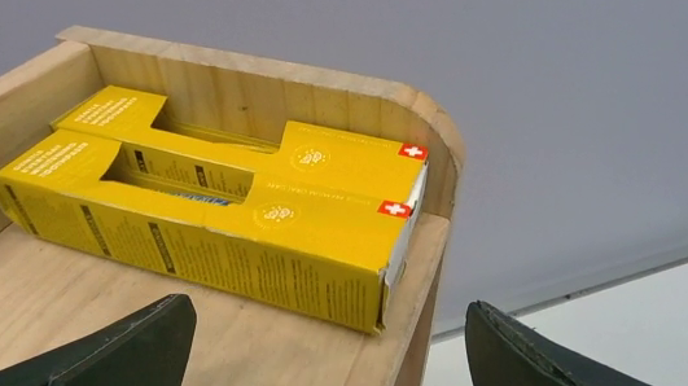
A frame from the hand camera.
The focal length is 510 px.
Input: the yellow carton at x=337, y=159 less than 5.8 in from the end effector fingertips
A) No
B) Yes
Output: B
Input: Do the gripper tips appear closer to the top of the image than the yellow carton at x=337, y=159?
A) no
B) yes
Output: A
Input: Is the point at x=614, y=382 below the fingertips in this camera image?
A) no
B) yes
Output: B
